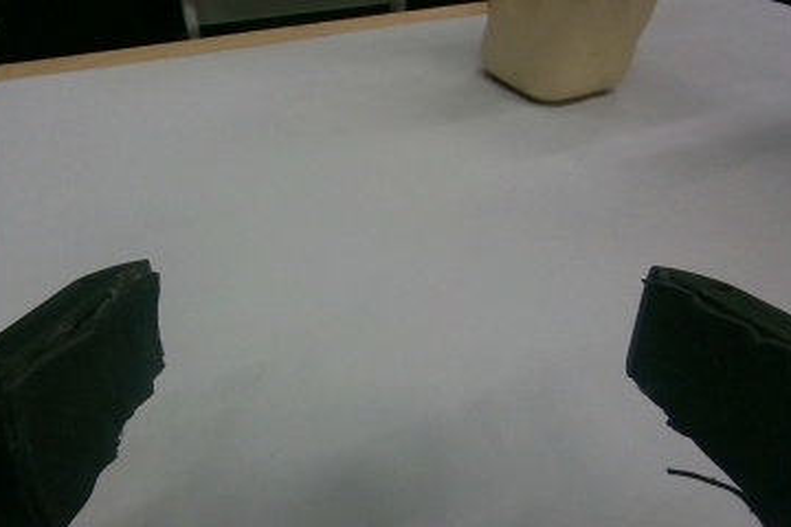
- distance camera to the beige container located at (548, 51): 29.8cm
